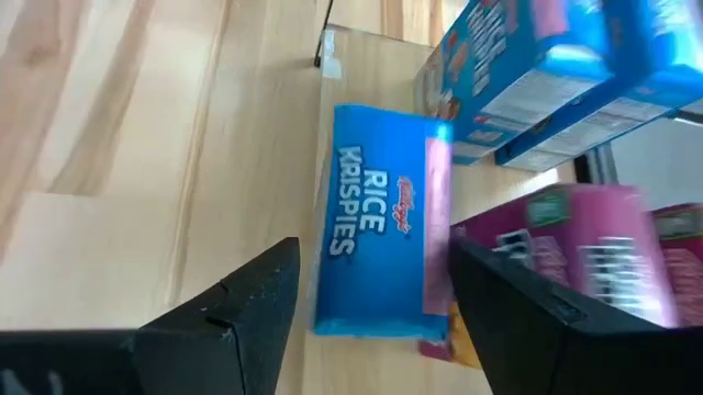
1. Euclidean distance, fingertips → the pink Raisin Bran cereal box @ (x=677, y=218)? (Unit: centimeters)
14.0 centimeters.
